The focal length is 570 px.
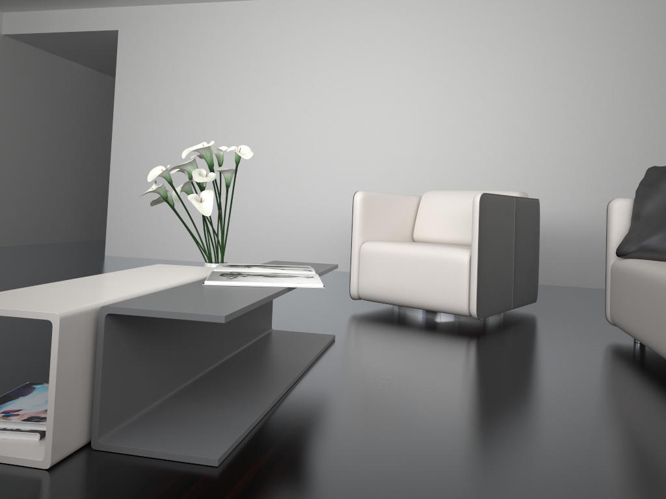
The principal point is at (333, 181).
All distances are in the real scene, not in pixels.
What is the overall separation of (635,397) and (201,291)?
1374mm

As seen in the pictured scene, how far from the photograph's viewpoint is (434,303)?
2.85 metres

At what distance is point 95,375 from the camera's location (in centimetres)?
127

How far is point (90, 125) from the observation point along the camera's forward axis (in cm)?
755

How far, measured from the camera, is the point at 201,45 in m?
5.54

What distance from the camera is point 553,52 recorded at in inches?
188

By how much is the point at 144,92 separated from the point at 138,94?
7cm

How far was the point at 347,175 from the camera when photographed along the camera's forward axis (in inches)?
202

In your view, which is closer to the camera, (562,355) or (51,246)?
(562,355)

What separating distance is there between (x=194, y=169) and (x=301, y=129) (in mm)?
2993

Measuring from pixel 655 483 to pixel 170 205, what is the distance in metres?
1.78

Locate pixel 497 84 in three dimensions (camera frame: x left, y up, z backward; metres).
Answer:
(-1.40, 0.82, -4.87)

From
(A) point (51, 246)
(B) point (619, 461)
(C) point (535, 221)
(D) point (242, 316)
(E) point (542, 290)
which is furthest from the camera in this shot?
(A) point (51, 246)

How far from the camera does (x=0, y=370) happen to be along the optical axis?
5.94 feet

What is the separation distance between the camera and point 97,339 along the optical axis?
1.27 meters

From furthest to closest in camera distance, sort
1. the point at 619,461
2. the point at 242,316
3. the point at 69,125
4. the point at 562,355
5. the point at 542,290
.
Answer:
the point at 69,125 > the point at 542,290 > the point at 562,355 > the point at 242,316 > the point at 619,461

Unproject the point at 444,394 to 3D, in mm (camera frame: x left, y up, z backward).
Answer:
(-340, -652, -1743)

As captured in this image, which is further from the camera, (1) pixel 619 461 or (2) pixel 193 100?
(2) pixel 193 100

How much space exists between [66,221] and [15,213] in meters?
0.84

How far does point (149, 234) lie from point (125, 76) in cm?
160

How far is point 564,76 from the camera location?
4742 mm

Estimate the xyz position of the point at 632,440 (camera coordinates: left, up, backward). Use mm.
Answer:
(-752, -653, -1438)

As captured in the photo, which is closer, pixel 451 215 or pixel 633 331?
pixel 633 331
